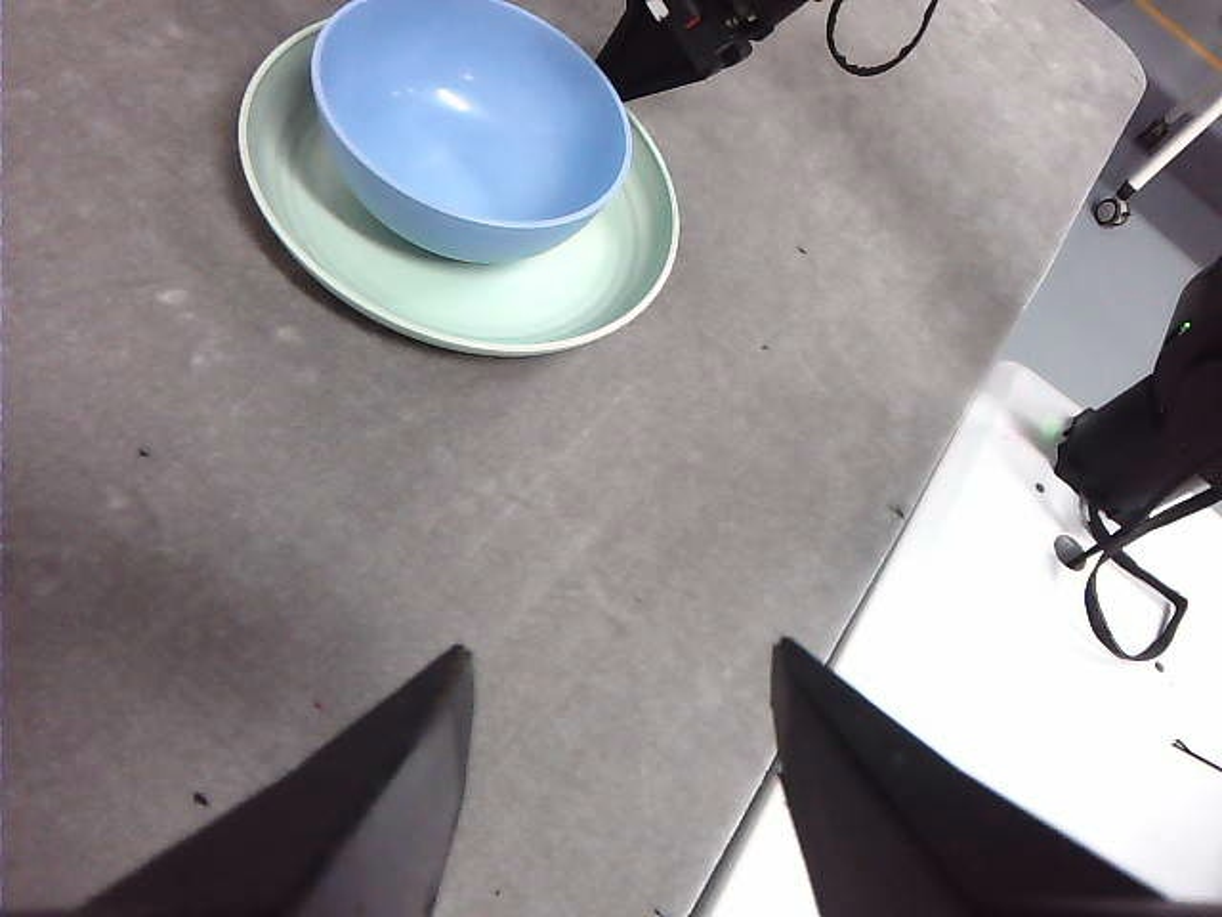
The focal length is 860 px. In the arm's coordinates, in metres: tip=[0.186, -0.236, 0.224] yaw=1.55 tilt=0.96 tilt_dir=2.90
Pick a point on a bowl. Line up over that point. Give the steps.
Bowl: at (472, 125)
Spot straight below the gripper: (442, 870)
Offset right in the image ≈ -0.026 m, ignoring height (the point only appears right of the landing spot because of the viewpoint)
Offset up in the image ≈ 0.331 m
Image right, in the arm's axes = (cos(yaw), sin(yaw)) = (cos(1.55), sin(1.55)) = (0.021, 1.000)
Image up, in the arm's axes = (-sin(yaw), cos(yaw)) = (-1.000, 0.021)
Move = offset right × image right + offset up × image up = -0.026 × (0.021, 1.000) + 0.331 × (-1.000, 0.021) = (-0.332, -0.019) m
Goal = tip + move = (0.186, -0.236) + (-0.332, -0.019) = (-0.146, -0.255) m
Length of the move = √((-0.332)² + (-0.019)²) = 0.333 m
Lined up already (within 0.02 m)? 0.333 ≥ 0.02, so no
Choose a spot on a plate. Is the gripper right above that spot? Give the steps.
Plate: at (573, 289)
Spot straight below the gripper: (442, 870)
Offset right in the image ≈ 0.032 m
Offset up in the image ≈ 0.252 m
Image right, in the arm's axes = (cos(yaw), sin(yaw)) = (cos(1.55), sin(1.55)) = (0.021, 1.000)
Image up, in the arm's axes = (-sin(yaw), cos(yaw)) = (-1.000, 0.021)
Move = offset right × image right + offset up × image up = 0.032 × (0.021, 1.000) + 0.252 × (-1.000, 0.021) = (-0.251, 0.037) m
Goal = tip + move = (0.186, -0.236) + (-0.251, 0.037) = (-0.065, -0.199) m
Length of the move = √((-0.251)² + 0.037²) = 0.254 m
Lined up (within 0.02 m)? 0.254 ≥ 0.02, so no
